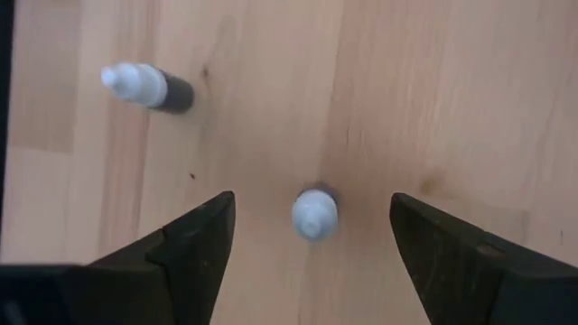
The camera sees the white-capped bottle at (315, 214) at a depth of ten centimetres.
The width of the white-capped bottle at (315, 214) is two centimetres.
